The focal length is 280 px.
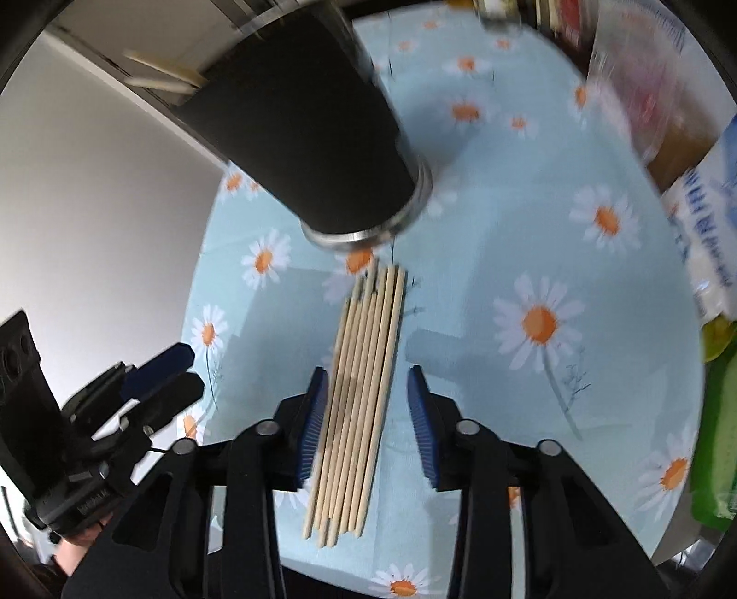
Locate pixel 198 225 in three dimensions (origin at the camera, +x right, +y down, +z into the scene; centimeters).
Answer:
(-94.4, -45.3, 135.6)

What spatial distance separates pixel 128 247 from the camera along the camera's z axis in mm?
942

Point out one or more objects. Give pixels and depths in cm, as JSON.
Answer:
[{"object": "desk", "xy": [529, 220], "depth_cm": 16.5}, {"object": "black holder", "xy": [313, 138], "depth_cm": 12.0}]

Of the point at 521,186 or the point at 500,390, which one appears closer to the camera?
the point at 500,390

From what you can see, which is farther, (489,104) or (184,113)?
(489,104)

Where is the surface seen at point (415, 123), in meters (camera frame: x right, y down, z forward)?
(0.048, -0.174, 0.228)

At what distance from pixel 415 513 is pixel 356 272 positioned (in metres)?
0.174

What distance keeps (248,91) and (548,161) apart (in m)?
0.210

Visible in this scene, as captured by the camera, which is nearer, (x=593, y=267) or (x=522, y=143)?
(x=593, y=267)

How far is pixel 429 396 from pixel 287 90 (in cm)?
13.7

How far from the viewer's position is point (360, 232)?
0.663ft

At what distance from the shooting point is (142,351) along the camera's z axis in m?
0.998

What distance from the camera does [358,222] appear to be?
192 millimetres

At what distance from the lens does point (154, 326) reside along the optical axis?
3.531 ft

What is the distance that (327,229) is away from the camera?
0.666 ft

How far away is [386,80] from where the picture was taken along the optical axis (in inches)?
10.54

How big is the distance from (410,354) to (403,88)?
0.949 feet

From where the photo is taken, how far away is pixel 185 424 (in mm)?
246
